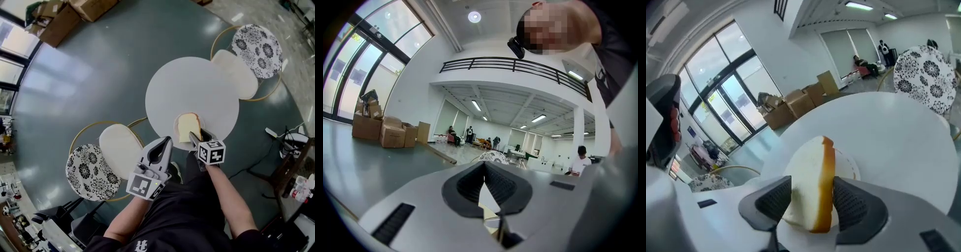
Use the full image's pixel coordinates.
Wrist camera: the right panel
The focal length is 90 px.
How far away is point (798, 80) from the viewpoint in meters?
3.011

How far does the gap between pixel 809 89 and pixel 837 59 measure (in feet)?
7.900

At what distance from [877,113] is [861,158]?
0.147 m

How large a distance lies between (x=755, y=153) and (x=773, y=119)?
1.076 m

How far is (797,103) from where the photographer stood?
2215 millimetres

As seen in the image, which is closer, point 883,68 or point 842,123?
point 842,123

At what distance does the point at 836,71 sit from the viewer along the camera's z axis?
3.233 metres

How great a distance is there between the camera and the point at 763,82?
9.586 feet

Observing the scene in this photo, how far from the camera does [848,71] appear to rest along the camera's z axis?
3.476 m

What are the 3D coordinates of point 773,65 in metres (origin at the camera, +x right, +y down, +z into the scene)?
(-0.982, -1.994, 2.635)

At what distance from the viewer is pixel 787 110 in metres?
2.648

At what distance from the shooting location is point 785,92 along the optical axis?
304.1 centimetres

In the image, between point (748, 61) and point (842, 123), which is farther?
point (748, 61)

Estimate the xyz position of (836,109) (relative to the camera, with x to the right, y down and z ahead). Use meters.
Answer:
(0.125, -0.065, 0.334)

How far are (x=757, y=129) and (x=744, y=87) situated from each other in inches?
63.75

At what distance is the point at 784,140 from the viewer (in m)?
0.352

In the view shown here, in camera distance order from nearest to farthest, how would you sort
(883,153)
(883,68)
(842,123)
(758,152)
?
1. (883,153)
2. (842,123)
3. (758,152)
4. (883,68)

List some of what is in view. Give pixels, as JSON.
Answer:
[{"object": "bread", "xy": [810, 177]}, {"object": "plate", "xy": [851, 167]}]
